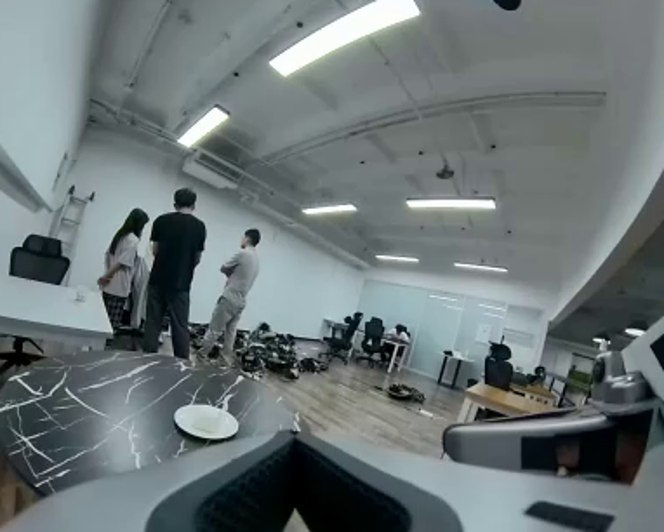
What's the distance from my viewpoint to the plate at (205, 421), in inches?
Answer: Around 19.8 in
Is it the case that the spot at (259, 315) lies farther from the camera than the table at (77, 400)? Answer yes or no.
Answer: Yes
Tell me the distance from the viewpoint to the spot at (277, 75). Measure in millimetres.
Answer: Around 2706 mm
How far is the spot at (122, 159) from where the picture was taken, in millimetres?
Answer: Around 3409 mm
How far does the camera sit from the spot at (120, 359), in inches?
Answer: Around 26.0 in
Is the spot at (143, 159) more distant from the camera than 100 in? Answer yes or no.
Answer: Yes
